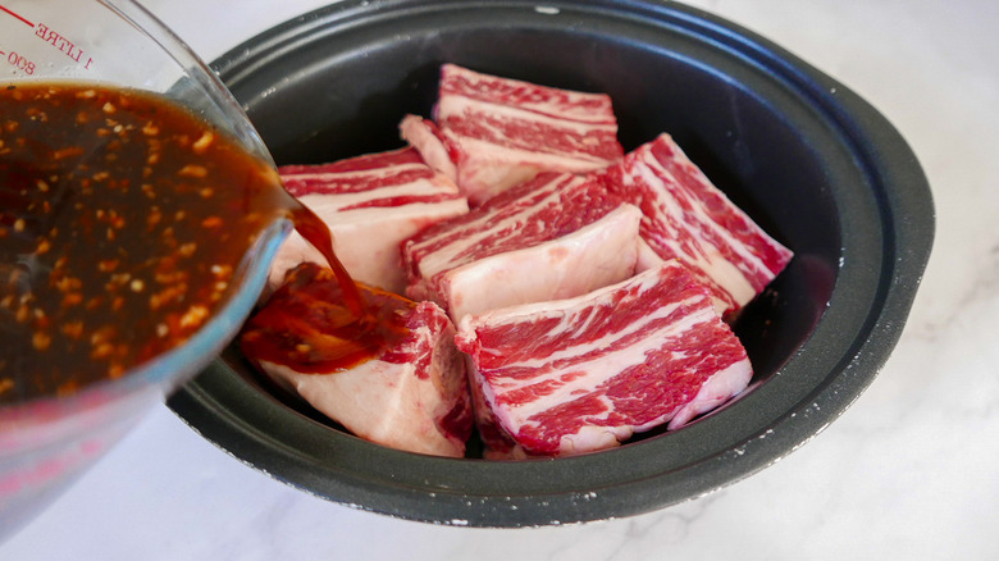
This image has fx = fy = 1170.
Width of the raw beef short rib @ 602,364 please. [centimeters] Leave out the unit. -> 5.3
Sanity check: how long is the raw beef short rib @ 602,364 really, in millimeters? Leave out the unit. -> 93
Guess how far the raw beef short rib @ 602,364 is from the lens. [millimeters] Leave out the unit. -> 406
